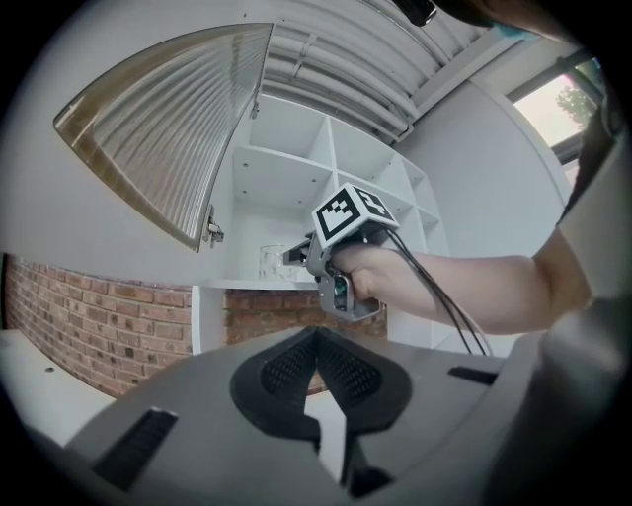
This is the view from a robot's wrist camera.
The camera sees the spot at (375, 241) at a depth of 205 millimeters.
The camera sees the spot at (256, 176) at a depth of 400 millimeters.
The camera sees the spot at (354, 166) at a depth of 734 millimeters.
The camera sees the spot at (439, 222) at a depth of 681 millimeters.
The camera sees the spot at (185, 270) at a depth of 147 millimeters.
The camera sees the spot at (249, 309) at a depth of 504 millimeters.
